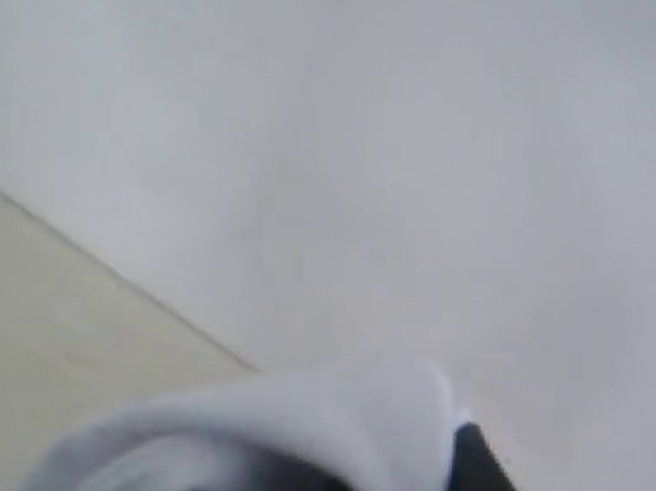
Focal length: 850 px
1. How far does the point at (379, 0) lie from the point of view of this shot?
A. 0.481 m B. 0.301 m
B. 0.301 m
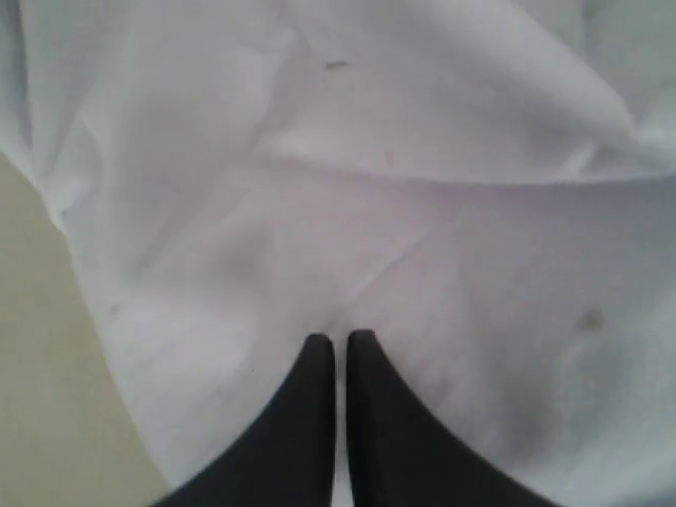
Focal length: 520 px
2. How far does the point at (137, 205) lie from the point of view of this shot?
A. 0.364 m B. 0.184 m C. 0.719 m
B. 0.184 m
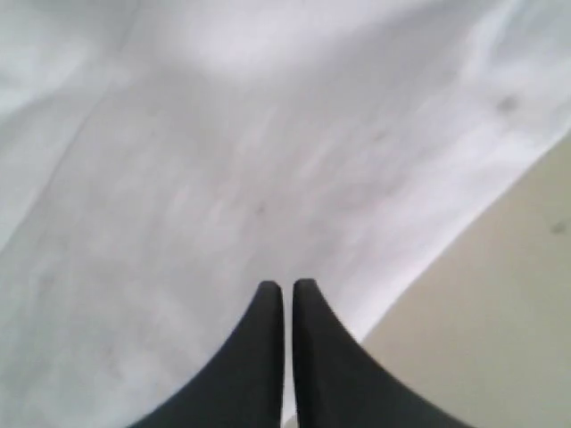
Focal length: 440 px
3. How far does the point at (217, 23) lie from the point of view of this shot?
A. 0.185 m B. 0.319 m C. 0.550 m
A. 0.185 m
